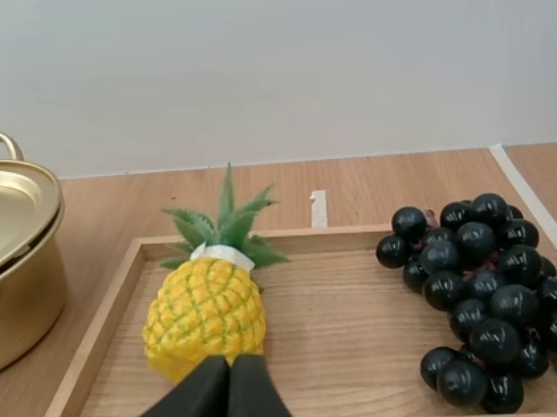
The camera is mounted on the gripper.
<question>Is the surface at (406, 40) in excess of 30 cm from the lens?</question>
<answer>Yep.</answer>
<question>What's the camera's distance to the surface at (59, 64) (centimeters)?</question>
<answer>About 45.8 cm.</answer>
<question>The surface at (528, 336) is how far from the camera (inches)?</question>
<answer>About 9.0 in.</answer>
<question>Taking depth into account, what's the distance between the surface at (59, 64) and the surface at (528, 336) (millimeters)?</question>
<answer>About 424 mm.</answer>
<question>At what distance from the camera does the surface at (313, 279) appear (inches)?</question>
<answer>About 13.0 in.</answer>
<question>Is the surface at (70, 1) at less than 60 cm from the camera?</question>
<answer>Yep.</answer>
